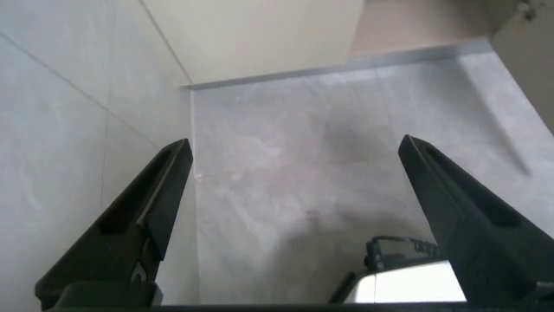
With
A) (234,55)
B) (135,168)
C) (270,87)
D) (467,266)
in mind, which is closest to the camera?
(467,266)

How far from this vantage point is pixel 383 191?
0.741 m

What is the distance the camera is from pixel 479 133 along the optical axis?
774 millimetres

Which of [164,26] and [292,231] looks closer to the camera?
[164,26]

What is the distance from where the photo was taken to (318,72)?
2.755ft

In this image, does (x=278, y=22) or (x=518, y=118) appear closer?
(x=278, y=22)

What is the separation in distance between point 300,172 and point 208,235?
0.295m

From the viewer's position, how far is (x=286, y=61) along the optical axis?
68.6 centimetres

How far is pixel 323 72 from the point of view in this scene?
84.1 cm

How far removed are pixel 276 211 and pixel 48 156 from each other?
52.9 centimetres

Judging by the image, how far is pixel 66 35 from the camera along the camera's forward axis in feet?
1.063

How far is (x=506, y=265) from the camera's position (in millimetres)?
67

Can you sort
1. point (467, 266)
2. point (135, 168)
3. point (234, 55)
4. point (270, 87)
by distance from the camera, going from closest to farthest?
point (467, 266) < point (135, 168) < point (234, 55) < point (270, 87)

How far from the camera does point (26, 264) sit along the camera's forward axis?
0.258 metres

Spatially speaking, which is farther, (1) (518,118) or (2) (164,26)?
(1) (518,118)

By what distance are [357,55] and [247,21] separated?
0.313 meters

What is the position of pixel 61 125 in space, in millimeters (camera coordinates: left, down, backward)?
(238, -38, -310)

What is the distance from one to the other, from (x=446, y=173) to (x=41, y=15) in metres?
0.391

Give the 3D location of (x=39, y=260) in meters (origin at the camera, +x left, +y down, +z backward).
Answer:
(0.230, 0.098, -0.272)

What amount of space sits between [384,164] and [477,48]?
1.435 ft

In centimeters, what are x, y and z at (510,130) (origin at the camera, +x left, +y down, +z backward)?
(-64.3, -7.9, -77.4)

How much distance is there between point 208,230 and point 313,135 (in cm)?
38.3

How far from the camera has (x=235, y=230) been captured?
737 mm
